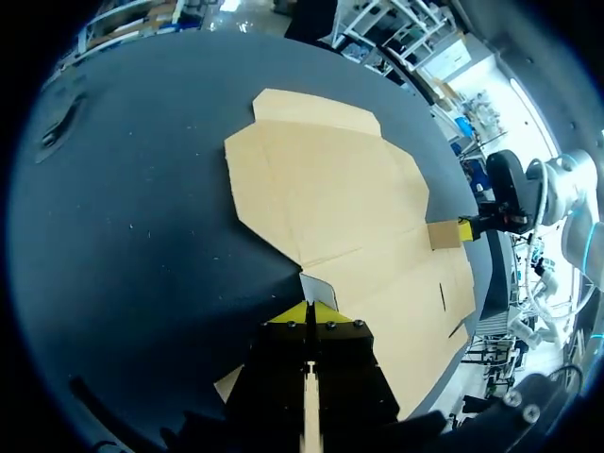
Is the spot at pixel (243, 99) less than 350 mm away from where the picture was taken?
yes
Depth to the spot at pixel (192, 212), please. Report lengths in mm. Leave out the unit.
113
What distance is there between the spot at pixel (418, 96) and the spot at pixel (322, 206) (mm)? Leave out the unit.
1352
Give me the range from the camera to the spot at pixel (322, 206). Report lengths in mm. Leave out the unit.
163
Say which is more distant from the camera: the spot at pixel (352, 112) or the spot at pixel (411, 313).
spot at pixel (352, 112)
